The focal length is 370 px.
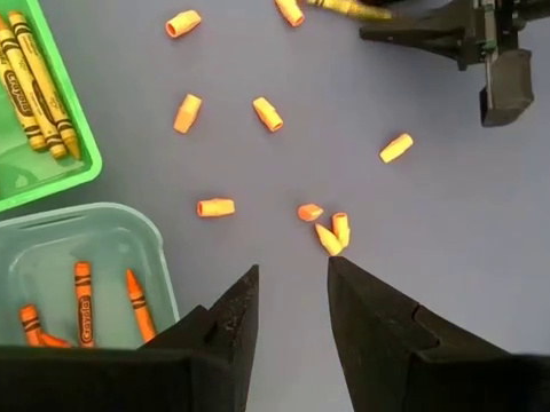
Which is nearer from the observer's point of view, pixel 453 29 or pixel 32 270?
pixel 32 270

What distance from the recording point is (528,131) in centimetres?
33.3

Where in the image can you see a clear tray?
(41, 269)

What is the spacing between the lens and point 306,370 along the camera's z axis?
27.1 cm

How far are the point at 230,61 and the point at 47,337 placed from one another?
215 millimetres

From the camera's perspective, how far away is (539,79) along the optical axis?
338 mm

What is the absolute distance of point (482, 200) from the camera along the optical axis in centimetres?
31.8

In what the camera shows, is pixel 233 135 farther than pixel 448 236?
No

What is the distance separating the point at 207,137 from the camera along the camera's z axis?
252mm

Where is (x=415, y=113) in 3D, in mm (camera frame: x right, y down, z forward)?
(110, -73, 300)

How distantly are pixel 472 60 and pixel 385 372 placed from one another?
0.27m

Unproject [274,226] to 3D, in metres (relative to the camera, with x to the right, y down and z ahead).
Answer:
(-0.001, 0.014, 0.265)

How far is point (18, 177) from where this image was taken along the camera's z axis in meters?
0.21

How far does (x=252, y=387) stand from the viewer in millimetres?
259

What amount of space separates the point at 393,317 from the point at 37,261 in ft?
0.73

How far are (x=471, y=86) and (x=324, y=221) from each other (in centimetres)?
17.1

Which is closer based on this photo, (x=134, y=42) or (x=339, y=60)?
(x=134, y=42)

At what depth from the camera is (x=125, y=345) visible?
0.758 feet
